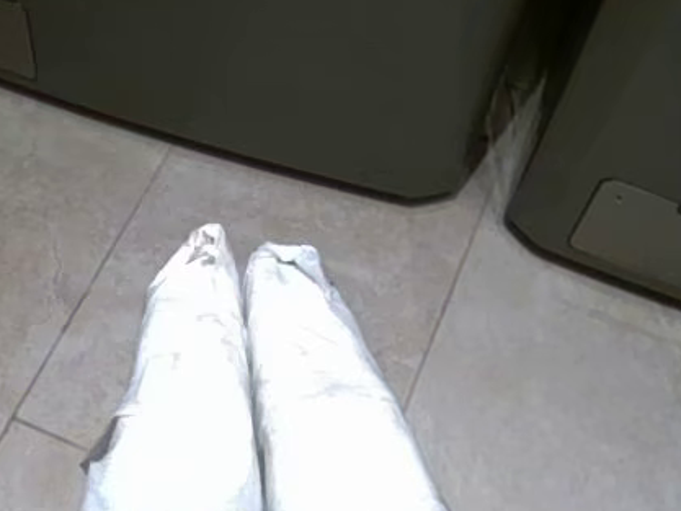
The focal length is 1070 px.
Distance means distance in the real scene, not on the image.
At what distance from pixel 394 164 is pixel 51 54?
1.209 ft

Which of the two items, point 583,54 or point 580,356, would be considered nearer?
point 583,54

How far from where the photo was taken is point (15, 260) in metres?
1.060

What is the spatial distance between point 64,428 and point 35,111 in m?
0.387

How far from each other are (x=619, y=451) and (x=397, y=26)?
0.433 meters

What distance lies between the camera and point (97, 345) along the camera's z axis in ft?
3.346

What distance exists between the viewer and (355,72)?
1.007 metres

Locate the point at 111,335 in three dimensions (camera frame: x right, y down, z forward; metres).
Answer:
(-0.225, 0.078, 1.026)

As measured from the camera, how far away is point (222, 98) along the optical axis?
107.6 cm

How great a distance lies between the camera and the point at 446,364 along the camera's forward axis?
1055 millimetres

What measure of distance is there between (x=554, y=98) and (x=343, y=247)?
24.4 cm

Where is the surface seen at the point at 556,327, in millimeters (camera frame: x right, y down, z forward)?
(203, 72, 1093)

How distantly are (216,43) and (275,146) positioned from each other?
0.459 feet

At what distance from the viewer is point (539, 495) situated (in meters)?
0.990

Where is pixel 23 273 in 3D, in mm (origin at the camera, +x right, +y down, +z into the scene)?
(-323, 17, 1054)

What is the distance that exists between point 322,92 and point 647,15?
0.294 metres

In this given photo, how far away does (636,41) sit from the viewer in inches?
35.23

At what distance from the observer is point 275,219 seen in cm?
112.6

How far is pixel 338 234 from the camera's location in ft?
3.691

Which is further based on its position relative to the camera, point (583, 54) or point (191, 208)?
point (191, 208)

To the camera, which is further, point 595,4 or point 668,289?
point 668,289
